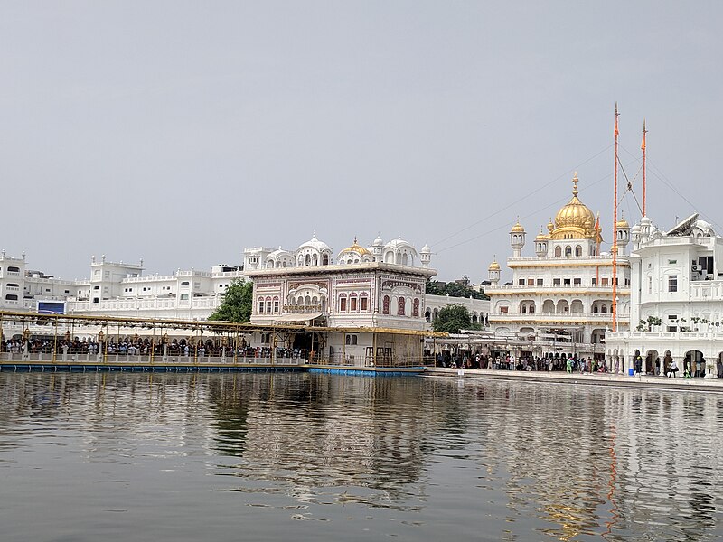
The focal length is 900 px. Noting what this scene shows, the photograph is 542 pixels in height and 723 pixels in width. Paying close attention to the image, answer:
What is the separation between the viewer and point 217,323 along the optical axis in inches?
2132

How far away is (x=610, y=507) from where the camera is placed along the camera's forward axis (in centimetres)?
1368

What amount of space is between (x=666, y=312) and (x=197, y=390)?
106 ft

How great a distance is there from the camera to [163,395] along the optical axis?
108 feet

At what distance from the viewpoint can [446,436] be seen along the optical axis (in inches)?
865

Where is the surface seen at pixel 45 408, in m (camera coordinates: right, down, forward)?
(-9.02, 3.94, 25.64)

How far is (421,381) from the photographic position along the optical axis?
51.5m

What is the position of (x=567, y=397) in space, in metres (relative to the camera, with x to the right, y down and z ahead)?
(8.72, 5.35, 38.06)

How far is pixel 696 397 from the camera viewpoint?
40.4 metres

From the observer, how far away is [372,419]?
25750mm

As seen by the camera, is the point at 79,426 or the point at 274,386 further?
the point at 274,386

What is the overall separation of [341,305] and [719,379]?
26064 millimetres

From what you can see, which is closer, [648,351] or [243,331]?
[648,351]

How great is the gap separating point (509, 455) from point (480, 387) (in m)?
26.7

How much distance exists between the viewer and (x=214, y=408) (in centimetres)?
2758

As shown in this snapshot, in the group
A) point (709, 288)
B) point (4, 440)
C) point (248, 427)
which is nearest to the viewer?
point (4, 440)

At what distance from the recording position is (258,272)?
226ft

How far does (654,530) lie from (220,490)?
21.1ft

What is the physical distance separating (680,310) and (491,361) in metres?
13.9

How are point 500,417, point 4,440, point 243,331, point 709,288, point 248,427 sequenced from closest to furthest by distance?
point 4,440 → point 248,427 → point 500,417 → point 709,288 → point 243,331

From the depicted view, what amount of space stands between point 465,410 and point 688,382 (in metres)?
20.3

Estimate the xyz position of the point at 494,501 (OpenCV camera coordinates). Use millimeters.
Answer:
(2069, 3583, 13930)
